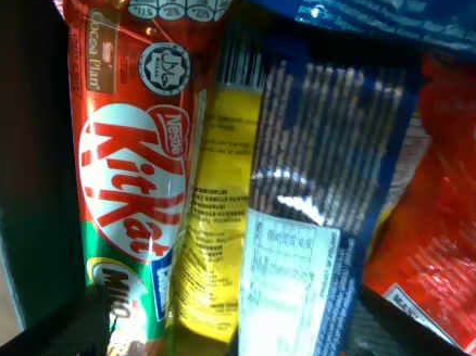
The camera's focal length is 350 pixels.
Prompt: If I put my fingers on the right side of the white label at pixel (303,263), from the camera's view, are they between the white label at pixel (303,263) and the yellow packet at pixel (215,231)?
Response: no

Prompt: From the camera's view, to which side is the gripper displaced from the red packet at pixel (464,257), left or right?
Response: left

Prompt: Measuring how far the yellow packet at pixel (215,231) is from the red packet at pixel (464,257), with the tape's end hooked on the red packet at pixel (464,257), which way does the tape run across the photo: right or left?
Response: left

